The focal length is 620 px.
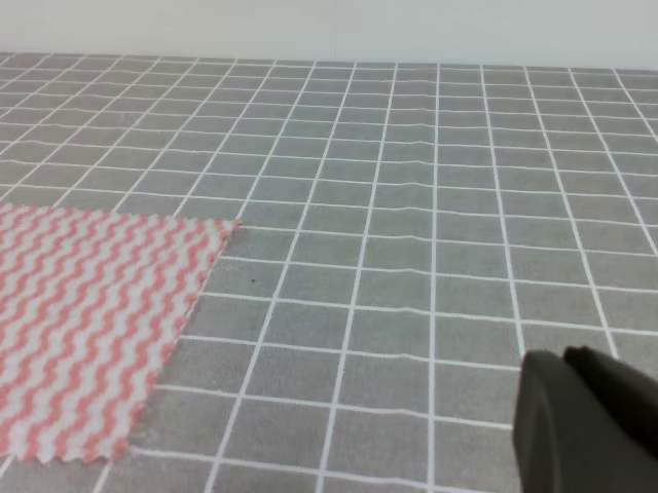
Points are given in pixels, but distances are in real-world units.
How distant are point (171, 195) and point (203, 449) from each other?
259mm

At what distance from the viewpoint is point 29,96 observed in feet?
2.297

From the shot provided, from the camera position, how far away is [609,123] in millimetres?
604

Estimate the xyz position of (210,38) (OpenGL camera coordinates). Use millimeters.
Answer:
(-129, 272, -756)

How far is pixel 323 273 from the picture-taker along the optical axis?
1.372 feet

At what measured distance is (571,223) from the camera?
46.2 centimetres

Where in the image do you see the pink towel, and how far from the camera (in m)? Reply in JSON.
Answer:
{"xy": [92, 318], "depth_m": 0.385}

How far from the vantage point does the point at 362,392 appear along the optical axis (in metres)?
0.331

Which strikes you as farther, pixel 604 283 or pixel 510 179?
pixel 510 179

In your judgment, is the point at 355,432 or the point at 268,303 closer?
the point at 355,432

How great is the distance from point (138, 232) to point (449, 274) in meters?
0.228

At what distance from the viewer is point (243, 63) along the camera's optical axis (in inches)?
30.59

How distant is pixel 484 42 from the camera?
707 mm

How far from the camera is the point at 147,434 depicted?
0.313 meters

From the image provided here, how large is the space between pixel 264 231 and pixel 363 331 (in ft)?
0.426

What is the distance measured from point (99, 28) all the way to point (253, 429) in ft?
2.081

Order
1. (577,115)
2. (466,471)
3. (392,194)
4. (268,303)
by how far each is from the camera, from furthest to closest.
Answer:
(577,115)
(392,194)
(268,303)
(466,471)

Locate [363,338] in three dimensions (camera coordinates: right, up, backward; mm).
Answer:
(27, -43, -366)
